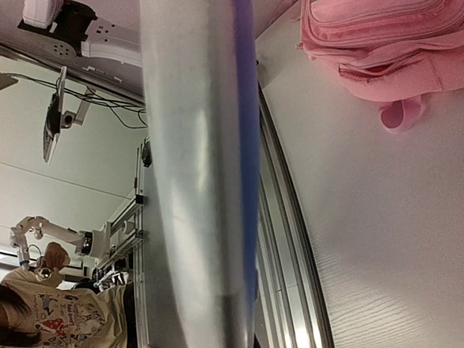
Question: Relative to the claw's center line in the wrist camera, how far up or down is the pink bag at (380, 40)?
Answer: I'd say 5.3 in up.

